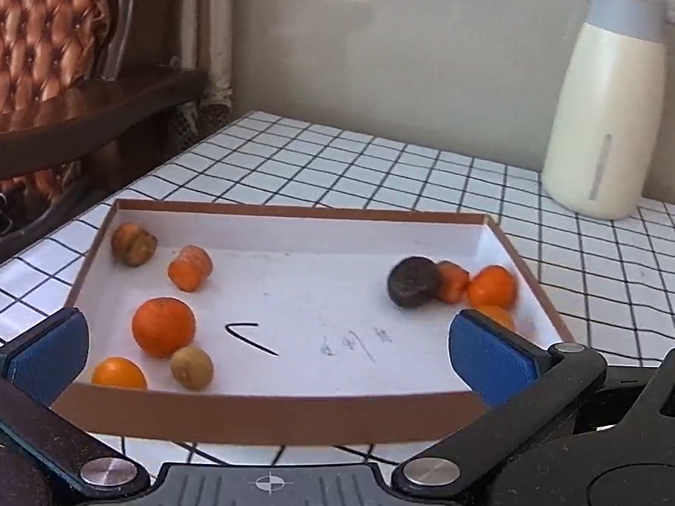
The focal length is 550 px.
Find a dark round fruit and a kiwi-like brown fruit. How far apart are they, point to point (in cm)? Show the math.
Dark round fruit: at (413, 282), depth ≈ 39.7 cm
Kiwi-like brown fruit: at (192, 366), depth ≈ 31.5 cm
Gap across the image ≈ 15.7 cm
Depth gap = 39.7 − 31.5 = 8.2 cm
Distance = √(gap across the image² + depth gap²) = √(15.7² + 8.2²) = 17.7 cm
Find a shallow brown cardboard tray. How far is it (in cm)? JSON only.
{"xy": [271, 416], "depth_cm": 27.6}
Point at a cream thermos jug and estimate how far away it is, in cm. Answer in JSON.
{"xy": [614, 107], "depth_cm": 50.9}
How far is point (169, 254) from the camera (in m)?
0.460
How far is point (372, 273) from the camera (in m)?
0.448
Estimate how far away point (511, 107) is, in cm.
69.2
